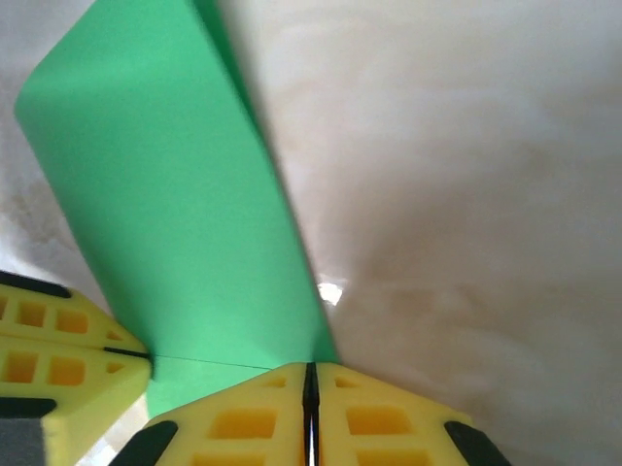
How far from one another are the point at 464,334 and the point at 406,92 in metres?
0.045

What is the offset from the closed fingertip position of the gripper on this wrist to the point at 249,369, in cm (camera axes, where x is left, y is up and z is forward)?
(1.8, -0.2, 1.5)

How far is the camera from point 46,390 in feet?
0.344

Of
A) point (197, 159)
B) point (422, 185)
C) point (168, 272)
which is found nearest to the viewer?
point (422, 185)

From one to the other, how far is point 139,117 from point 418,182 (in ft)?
0.245

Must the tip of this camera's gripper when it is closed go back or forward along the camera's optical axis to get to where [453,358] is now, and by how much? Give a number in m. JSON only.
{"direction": "back", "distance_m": 0.020}

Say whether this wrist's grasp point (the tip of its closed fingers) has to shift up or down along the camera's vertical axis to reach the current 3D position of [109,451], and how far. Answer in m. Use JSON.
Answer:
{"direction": "down", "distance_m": 0.073}

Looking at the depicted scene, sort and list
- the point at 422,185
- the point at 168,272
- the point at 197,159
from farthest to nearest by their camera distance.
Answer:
the point at 168,272
the point at 197,159
the point at 422,185

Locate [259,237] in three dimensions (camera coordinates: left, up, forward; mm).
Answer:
(12, 0, 90)

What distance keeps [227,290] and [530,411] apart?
0.238ft

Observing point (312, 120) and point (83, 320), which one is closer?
point (312, 120)

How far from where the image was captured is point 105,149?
0.370ft

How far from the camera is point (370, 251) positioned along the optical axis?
7.7 centimetres

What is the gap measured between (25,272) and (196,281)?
0.423ft

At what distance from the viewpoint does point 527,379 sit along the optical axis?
67 mm

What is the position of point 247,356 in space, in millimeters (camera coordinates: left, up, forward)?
(18, -33, 106)

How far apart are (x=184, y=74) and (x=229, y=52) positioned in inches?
0.51

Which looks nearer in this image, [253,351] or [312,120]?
[312,120]

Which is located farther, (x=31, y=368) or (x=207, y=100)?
(x=31, y=368)

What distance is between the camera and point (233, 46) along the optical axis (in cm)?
8.0

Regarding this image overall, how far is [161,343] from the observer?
0.130 meters

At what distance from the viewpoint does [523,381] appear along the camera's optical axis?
68mm

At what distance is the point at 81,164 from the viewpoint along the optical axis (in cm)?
12.3

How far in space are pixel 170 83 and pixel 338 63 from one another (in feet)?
0.142

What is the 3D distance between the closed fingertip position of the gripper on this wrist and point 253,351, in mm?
20

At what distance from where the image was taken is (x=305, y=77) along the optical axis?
0.241 feet

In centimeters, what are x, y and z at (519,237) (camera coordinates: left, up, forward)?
(-3.4, 0.0, 6.1)
